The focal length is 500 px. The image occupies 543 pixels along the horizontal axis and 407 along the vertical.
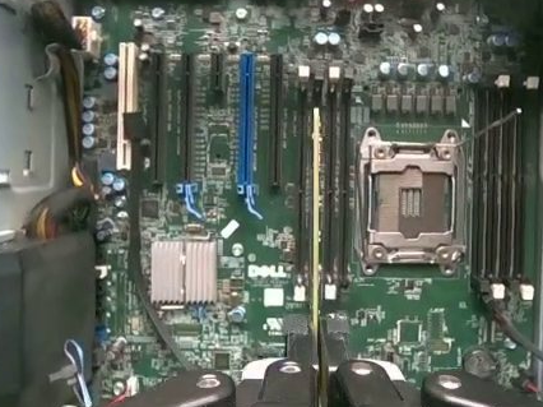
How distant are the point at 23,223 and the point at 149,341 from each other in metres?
0.12

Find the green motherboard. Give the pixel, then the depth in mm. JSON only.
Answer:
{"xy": [414, 333], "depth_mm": 355}

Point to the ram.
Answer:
[318,231]

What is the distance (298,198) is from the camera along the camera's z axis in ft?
1.15

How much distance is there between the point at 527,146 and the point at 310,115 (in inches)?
6.10

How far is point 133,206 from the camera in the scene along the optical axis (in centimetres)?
34.5

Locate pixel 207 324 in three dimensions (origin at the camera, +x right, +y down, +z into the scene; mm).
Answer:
(-45, 84, 356)

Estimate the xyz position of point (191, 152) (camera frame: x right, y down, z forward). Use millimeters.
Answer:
(-54, -35, 341)

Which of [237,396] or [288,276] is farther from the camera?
[288,276]

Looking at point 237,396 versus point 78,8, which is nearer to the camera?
point 237,396

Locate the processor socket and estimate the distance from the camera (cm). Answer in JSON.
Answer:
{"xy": [409, 199], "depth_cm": 34.7}

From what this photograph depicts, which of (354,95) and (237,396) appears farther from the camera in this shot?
(354,95)

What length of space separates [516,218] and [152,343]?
26.9 centimetres

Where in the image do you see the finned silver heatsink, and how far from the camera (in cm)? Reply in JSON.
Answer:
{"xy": [184, 273], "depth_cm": 34.9}

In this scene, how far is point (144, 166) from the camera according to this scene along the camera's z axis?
35.1cm

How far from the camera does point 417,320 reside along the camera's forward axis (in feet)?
1.16

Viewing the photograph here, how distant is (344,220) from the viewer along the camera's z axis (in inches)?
13.71

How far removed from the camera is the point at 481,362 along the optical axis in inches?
13.85

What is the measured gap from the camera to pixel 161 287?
0.35 metres

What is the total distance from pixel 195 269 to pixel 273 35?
0.17 m

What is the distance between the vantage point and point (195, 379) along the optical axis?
104mm
